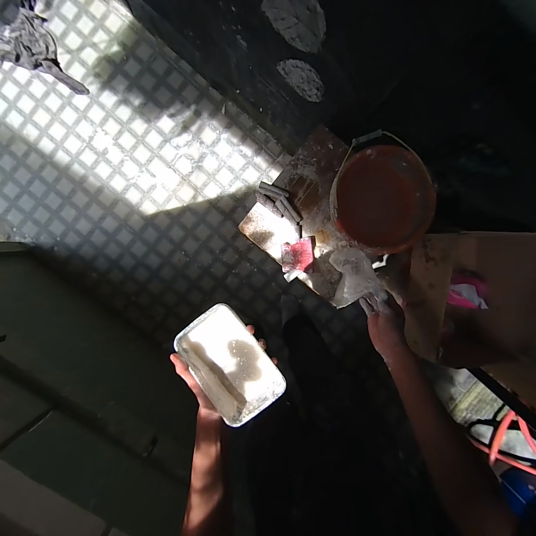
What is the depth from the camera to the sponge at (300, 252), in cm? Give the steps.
Edges: (305, 237), (305, 273)
True span parallel to the image plane ≈ 12.5 cm
Apparent span = 273 - 237 = 36 px
Focal length ≈ 230 px
Depth = focal length × true span / apparent span = 230 × 12.5 / 36 = 79.9 cm
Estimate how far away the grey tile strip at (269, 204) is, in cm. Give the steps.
Edges: (255, 194), (283, 214)
True span parallel to the image plane ≈ 11.8 cm
Apparent span = √((283 - 255)² + (214 - 194)²) = 34 px
Depth = focal length × true span / apparent span = 230 × 11.8 / 34 = 79.8 cm
